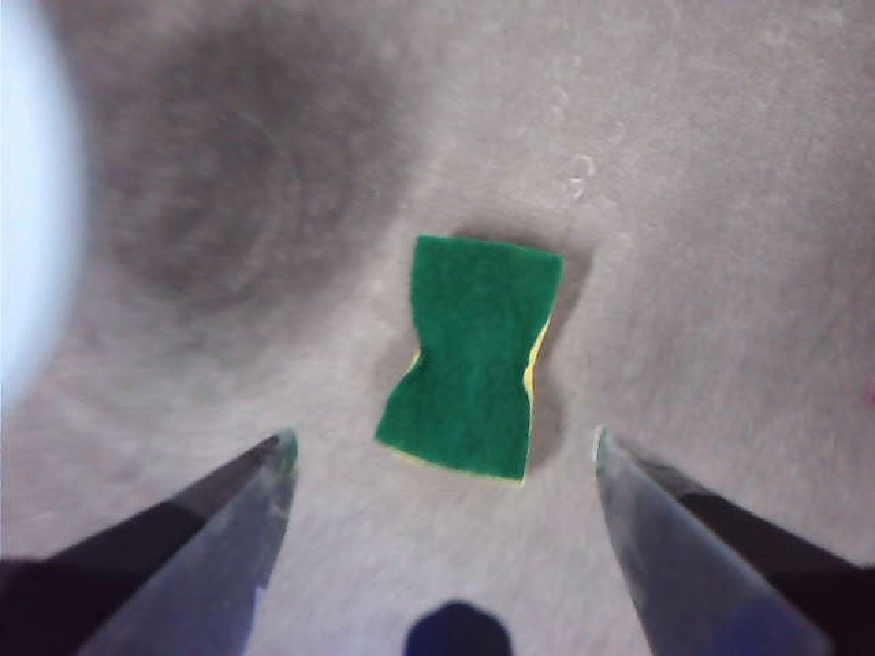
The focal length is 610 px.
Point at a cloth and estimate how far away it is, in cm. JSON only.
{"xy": [472, 356], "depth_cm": 26.1}
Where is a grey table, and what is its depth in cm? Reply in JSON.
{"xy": [711, 205], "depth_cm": 28.7}
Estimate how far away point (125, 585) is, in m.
0.07
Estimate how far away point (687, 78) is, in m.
0.30
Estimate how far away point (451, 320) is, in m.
0.27
